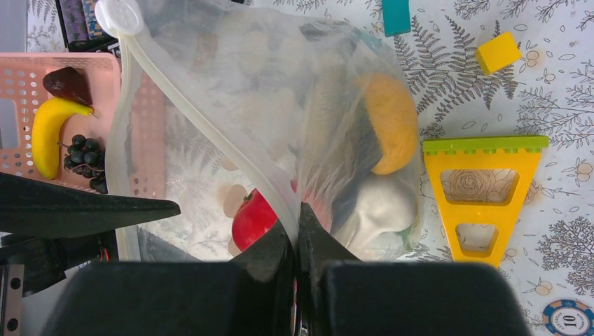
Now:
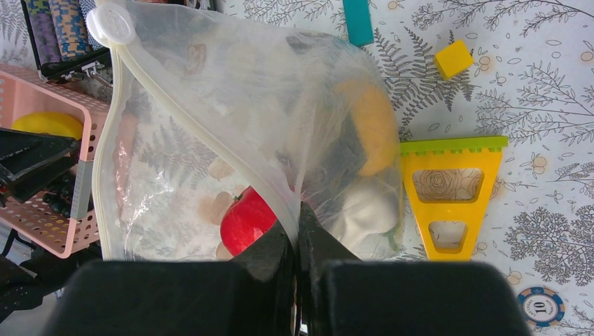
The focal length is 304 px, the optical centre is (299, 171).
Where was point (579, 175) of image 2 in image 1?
out of view
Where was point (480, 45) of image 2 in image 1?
[529, 38]
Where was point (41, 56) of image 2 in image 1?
[69, 34]
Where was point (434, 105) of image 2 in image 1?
[471, 101]
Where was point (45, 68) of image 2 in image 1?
[72, 46]
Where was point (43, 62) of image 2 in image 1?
[70, 40]
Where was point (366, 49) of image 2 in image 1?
[402, 38]
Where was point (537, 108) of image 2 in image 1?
[588, 110]
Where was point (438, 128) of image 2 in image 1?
[474, 126]
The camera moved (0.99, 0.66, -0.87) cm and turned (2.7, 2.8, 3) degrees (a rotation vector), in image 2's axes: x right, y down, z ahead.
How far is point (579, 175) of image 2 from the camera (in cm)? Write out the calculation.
In image 1: out of view, so can't triangulate
Depth ≈ 27.6 cm
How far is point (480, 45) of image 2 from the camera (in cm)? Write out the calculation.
In image 1: (529, 38)
Lens distortion: small
Corrected for the turn = (529, 38) rotated by (-2.7, -2.8, -3) degrees = (496, 48)
Disparity in x = 496 - 480 = 16 px
Pixels from centre = 496 - 299 = 197 px
Depth = (focal length · move right - pixels from centre · move ahead) / disparity = (304 · 0.99 - 197 · (-0.87)) / 16 = (300.96 - (-171.39)) / 16 = 472.35 / 16 = 29.5 cm
